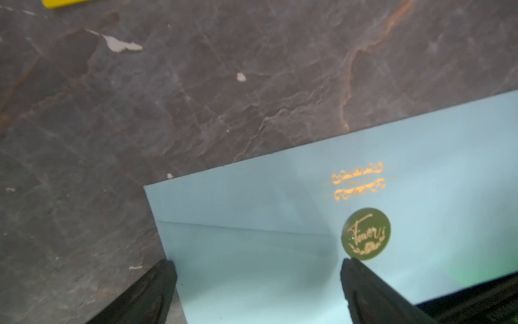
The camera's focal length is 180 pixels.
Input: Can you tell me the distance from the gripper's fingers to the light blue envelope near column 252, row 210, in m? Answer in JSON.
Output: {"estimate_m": 0.027}
